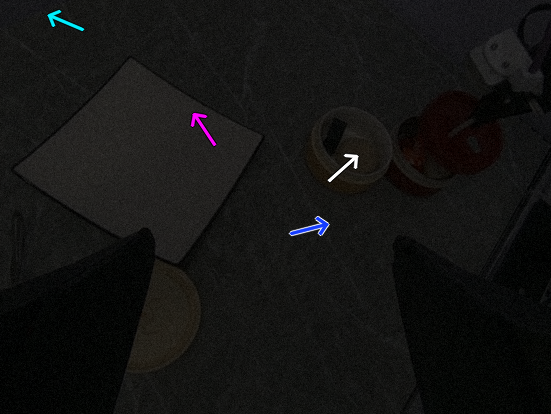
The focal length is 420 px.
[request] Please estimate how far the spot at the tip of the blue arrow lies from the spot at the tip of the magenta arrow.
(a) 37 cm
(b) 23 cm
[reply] (b)
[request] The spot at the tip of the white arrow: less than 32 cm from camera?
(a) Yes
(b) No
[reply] (b)
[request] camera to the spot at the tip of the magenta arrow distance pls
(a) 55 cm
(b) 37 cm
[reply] (a)
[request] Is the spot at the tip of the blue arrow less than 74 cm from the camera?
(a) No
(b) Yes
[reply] (b)
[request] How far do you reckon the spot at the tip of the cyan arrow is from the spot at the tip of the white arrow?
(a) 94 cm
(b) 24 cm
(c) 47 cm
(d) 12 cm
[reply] (c)
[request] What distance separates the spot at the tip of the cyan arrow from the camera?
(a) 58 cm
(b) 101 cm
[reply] (a)
